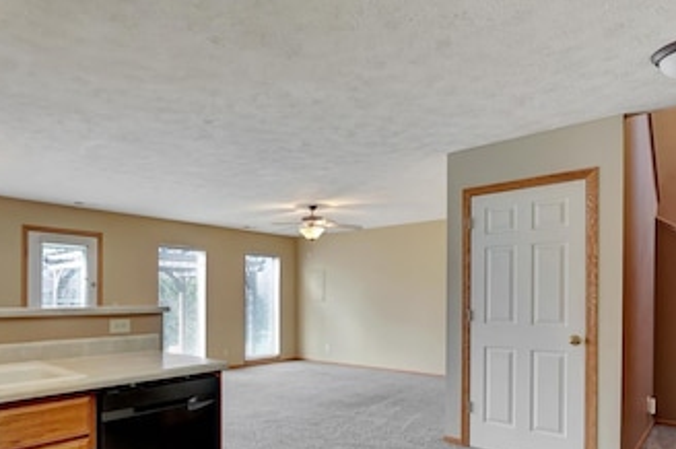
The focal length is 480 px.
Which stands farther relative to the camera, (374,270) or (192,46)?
(374,270)

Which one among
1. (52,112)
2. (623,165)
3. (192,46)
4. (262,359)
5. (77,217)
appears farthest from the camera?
(262,359)

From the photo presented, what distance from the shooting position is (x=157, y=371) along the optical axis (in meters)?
1.78

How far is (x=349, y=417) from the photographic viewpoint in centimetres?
452

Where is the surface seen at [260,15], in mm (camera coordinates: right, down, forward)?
(-344, -817, 2077)

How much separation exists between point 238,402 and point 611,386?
3279 millimetres

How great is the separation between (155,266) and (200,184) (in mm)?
2206

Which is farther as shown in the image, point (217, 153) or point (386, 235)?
point (386, 235)

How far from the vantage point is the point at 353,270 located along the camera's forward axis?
8.05 m

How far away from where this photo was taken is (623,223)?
3.48 meters

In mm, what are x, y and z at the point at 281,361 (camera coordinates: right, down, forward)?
(-1023, 2394, 8005)

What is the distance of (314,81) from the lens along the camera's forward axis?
2728 millimetres

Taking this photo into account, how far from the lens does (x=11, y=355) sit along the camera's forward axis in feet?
6.00

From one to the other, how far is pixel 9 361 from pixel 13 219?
3.77 m

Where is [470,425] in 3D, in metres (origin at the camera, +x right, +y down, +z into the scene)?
(0.97, 1.56, 3.76)

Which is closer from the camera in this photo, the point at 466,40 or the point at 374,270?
the point at 466,40

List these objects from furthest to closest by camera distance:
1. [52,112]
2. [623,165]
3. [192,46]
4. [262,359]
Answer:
[262,359]
[623,165]
[52,112]
[192,46]

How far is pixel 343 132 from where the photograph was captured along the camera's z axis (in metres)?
3.59

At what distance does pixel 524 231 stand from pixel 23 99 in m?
3.38

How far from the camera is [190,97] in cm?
280

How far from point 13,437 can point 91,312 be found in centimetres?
91

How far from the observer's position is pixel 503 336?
12.2 feet

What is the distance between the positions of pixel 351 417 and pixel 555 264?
2207 millimetres
